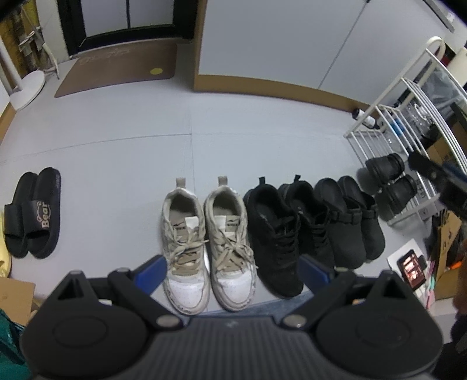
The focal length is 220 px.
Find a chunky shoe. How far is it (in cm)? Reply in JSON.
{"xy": [278, 256], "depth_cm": 47.5}
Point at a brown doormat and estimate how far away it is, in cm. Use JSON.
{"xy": [140, 61], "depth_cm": 77.5}
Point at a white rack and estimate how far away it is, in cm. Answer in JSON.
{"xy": [373, 144], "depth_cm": 82.4}
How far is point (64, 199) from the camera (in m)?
0.492
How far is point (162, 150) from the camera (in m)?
0.609
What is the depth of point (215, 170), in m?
0.614
